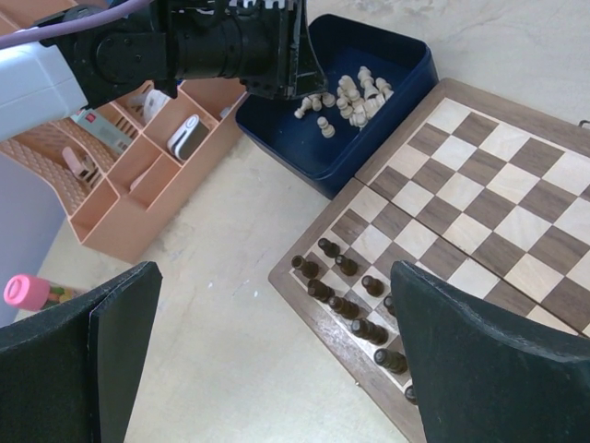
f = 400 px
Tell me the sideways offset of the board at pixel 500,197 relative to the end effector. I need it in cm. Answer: right by 19.3
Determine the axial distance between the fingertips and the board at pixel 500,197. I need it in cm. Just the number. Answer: 15.3
